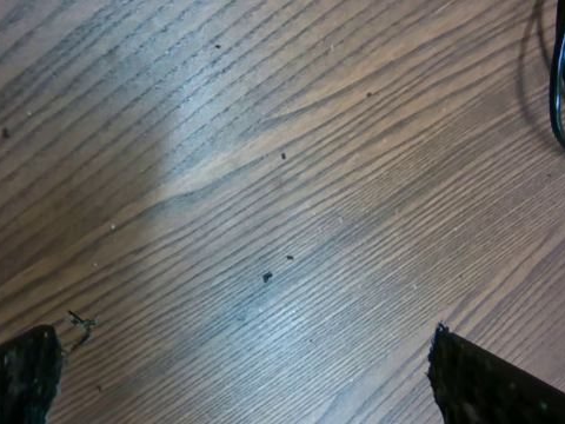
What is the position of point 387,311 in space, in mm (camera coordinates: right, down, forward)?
(63, 60, 236)

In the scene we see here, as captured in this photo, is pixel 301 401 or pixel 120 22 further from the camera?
pixel 301 401

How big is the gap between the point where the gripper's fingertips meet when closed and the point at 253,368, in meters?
0.128

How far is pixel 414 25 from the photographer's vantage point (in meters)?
0.204

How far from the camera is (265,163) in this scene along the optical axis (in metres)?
0.190

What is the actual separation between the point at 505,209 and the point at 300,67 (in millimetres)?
162

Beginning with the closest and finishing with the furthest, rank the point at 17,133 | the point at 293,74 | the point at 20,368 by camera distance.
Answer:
1. the point at 20,368
2. the point at 17,133
3. the point at 293,74

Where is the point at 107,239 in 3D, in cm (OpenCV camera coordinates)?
(-8.1, 1.3, 17.0)

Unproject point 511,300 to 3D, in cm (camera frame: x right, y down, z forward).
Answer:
(15.5, 6.0, 27.1)

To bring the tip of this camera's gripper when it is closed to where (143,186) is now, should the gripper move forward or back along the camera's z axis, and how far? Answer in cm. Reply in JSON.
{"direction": "forward", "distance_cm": 7.6}

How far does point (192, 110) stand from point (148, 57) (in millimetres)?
29

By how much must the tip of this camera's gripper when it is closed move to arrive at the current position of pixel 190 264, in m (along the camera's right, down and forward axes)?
(-0.037, -0.008, 0.092)

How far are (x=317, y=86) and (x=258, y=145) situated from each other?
0.137 ft

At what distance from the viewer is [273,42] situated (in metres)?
0.179

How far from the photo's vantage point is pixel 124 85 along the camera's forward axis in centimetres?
16.0

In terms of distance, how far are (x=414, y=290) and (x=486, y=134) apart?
10.1cm

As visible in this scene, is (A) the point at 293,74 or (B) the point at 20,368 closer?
(B) the point at 20,368

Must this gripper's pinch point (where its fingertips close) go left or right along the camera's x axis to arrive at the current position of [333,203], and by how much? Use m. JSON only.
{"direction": "right", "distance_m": 0.036}

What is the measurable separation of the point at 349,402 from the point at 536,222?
0.169 meters

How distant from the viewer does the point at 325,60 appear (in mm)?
190

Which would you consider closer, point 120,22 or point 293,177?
point 120,22

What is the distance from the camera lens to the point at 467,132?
0.229m

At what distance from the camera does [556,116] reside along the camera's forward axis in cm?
24.5

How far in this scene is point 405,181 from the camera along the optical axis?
221 mm

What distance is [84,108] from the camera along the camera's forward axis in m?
0.156

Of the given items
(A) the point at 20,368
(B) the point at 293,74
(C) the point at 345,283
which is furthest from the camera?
(C) the point at 345,283

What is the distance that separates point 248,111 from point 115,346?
132 millimetres
